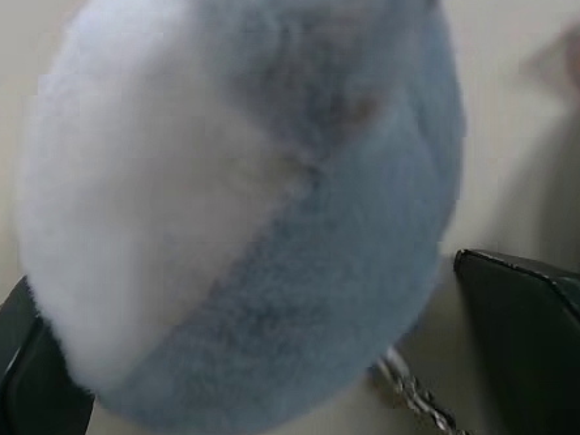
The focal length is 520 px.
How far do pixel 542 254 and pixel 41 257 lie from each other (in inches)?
3.64

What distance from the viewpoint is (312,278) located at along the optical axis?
6.1cm

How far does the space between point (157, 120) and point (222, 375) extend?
0.104 feet

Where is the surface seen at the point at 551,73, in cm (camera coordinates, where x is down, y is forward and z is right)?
(-3.2, 11.8, 5.8)

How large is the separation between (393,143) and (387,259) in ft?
0.05

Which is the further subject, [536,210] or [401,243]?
[536,210]

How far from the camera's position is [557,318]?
0.246ft

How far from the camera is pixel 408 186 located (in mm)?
65

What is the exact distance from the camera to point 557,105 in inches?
4.57

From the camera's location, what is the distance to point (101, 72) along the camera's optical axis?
62 mm

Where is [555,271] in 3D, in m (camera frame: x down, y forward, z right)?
(0.008, 0.083, 0.041)

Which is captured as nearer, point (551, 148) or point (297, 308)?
point (297, 308)

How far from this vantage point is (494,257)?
0.296 ft

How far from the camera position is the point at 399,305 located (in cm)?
7.1

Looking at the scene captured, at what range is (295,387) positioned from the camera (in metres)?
0.07

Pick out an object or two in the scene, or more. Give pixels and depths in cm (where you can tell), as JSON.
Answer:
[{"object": "thin chain", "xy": [430, 409]}, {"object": "fluffy grey-blue ball", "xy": [247, 169], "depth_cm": 5.7}]
